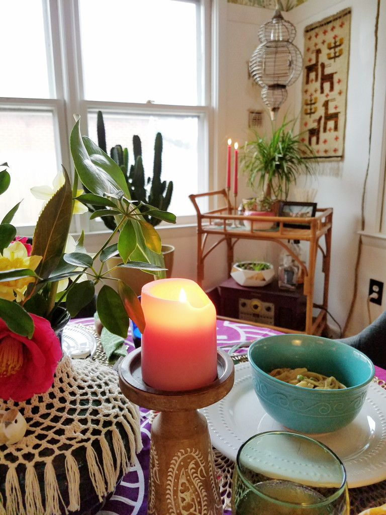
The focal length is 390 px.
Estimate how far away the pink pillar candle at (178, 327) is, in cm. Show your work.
Endpoints: (178, 278), (178, 391)
Real span ≈ 10.1 cm
Apparent span = 391 - 278 = 113 px
Depth = focal length · real span / apparent span = 390 · 10.1 / 113 = 34.9 cm
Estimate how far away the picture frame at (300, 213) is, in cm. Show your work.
Endpoints: (277, 213), (315, 213)
Real span ≈ 17.9 cm
Apparent span = 315 - 277 = 38 px
Depth = focal length · real span / apparent span = 390 · 17.9 / 38 = 183.7 cm
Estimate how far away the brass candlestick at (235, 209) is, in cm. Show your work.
Endpoints: (235, 193), (235, 226)
Real span ≈ 17.2 cm
Apparent span = 226 - 193 = 33 px
Depth = focal length · real span / apparent span = 390 · 17.2 / 33 = 203.3 cm
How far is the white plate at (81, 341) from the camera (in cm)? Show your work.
Endpoints: (62, 342), (96, 342)
Real span ≈ 7.8 cm
Apparent span = 96 - 62 = 34 px
Depth = focal length · real span / apparent span = 390 · 7.8 / 34 = 89.5 cm
